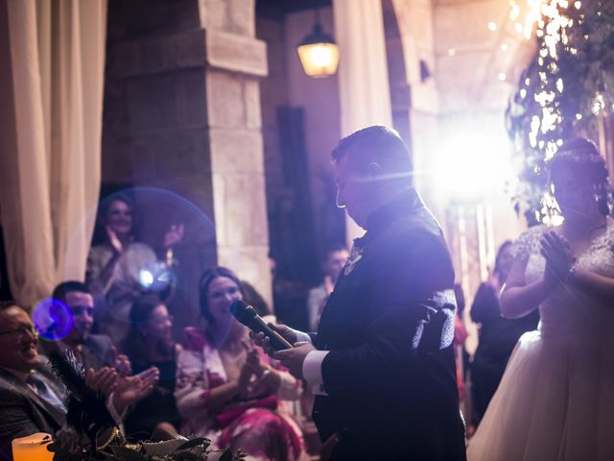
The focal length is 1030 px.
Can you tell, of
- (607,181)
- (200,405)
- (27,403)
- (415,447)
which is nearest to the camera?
(415,447)

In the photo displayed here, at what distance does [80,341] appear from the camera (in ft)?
16.1

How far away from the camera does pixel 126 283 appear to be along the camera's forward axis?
598 cm

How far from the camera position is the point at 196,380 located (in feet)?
16.9

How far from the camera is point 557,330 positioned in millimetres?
4273

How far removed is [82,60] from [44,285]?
46.0 inches

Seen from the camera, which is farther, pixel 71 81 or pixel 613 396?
pixel 71 81

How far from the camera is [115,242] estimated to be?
6016 mm

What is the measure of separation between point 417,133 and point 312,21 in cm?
249

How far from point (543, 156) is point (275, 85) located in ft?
24.1

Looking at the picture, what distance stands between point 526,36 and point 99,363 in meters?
2.66

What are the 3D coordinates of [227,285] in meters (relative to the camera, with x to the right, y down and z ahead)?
(-0.41, 0.29, 5.41)

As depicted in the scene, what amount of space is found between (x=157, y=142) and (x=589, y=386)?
11.2 feet

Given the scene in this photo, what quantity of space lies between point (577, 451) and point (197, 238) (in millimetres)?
3087

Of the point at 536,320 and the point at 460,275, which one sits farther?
the point at 460,275

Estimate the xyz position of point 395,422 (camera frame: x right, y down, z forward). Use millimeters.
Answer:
(257, 554, 2986)

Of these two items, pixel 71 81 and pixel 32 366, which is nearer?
pixel 32 366

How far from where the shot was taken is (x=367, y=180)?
10.1 feet

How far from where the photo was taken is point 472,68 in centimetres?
1078

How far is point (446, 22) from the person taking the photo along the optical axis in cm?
1084

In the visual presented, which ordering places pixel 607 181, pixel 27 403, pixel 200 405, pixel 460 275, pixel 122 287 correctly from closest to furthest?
pixel 27 403
pixel 607 181
pixel 200 405
pixel 122 287
pixel 460 275

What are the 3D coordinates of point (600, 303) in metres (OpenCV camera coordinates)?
(1.16, 0.29, 4.09)

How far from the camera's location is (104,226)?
6.13 m
